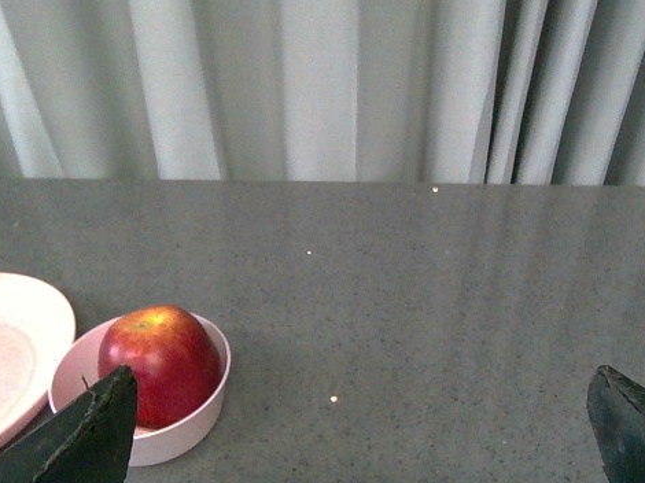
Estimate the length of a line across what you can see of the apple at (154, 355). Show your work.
Physical size: about 7.7 cm
Endpoints: (124, 316), (195, 408)
Size in pixels = sqrt((195 - 124)^2 + (408 - 316)^2) = 116 px
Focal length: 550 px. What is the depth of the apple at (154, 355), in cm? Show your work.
Depth = focal length * physical size / size in pixels = 550 * 7.7 / 116 = 36.5 cm
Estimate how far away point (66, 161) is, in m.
0.725
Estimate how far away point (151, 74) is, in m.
0.653
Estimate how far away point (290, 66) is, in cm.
62.3
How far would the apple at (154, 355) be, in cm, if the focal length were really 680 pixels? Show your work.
Depth = focal length * physical size / size in pixels = 680 * 7.7 / 116 = 45.1 cm
